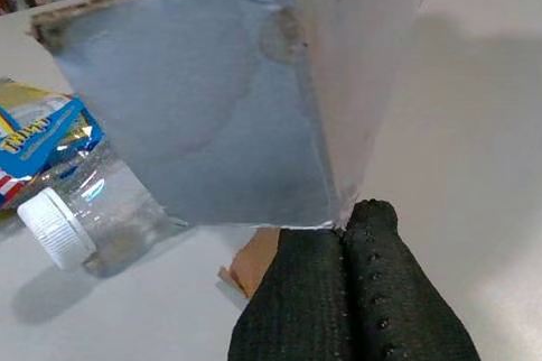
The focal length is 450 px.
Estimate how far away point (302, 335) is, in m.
0.060
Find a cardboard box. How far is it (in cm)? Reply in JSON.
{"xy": [237, 86], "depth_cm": 6.1}
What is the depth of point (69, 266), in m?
0.179
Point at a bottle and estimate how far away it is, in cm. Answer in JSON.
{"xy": [100, 221], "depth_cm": 18.5}
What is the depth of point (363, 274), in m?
0.073
